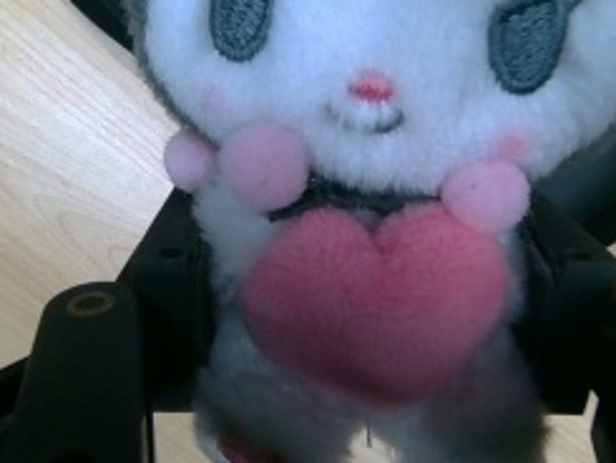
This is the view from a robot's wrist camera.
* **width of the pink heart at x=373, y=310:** 3 centimeters
